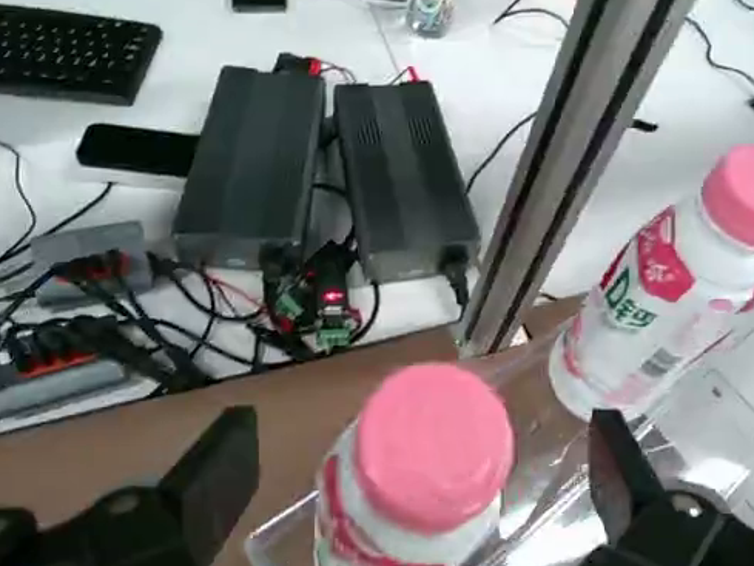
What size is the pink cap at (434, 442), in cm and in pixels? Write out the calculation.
True span: about 3.9 cm
Opposite edges: (434, 364), (434, 532)
Span in pixels = 532 - 364 = 168 px
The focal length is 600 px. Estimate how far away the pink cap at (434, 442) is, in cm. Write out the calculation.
Depth = focal length * true span / span in pixels = 600 * 3.9 / 168 = 13.9 cm
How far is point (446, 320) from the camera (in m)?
0.611
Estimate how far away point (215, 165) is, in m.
0.609
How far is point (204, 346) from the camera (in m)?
0.549
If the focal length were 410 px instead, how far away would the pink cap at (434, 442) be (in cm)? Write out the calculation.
Depth = focal length * true span / span in pixels = 410 * 3.9 / 168 = 9.5 cm
